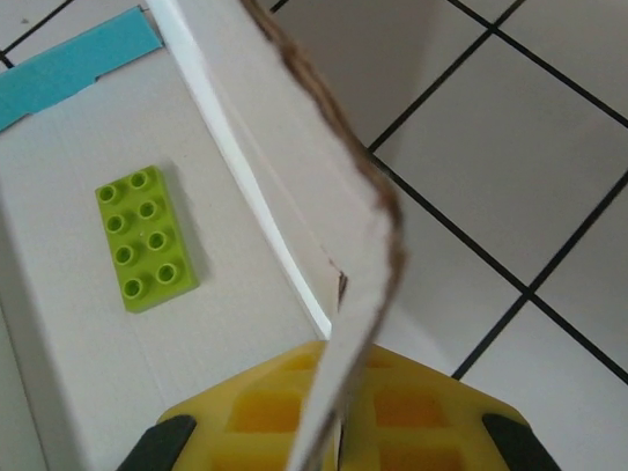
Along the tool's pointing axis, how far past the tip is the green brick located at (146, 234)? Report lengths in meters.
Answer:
Around 0.12 meters to go.
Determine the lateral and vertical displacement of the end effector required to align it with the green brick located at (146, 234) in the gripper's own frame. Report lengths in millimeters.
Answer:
The gripper should go 87 millimeters left and 39 millimeters down.
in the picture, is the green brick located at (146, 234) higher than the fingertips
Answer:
Yes.
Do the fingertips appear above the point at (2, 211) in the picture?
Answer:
No.
